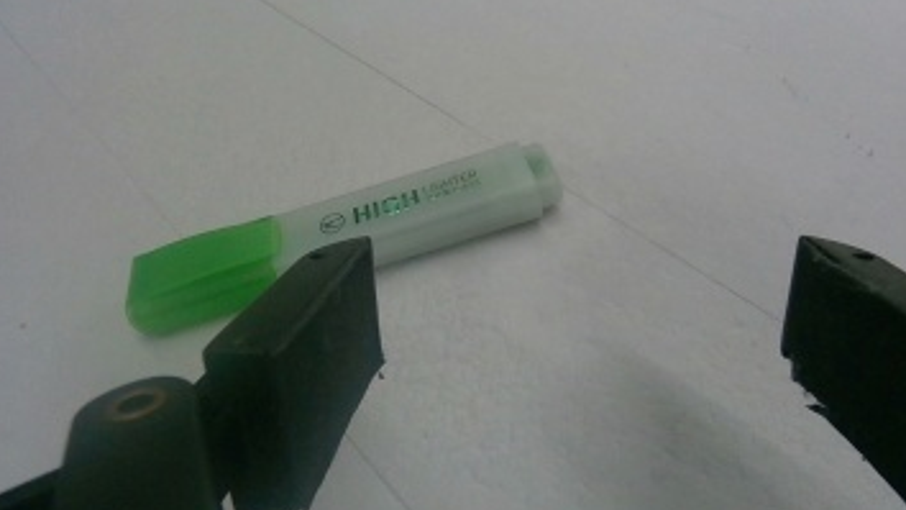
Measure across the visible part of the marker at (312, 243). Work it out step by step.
True span ≈ 12.0 cm
Opposite edges: (126, 300), (554, 170)
Span in pixels = √((554 − 126)² + (300 − 170)²) = 447 px
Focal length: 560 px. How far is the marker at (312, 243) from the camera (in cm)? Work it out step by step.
Distance = focal length × true span / span in pixels = 560 × 12.0 / 447 = 15.0 cm
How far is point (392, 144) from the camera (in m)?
0.194
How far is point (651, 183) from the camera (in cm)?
17.4
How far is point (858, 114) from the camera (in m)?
0.186
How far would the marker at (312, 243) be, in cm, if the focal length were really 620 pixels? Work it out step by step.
Distance = focal length × true span / span in pixels = 620 × 12.0 / 447 = 16.6 cm
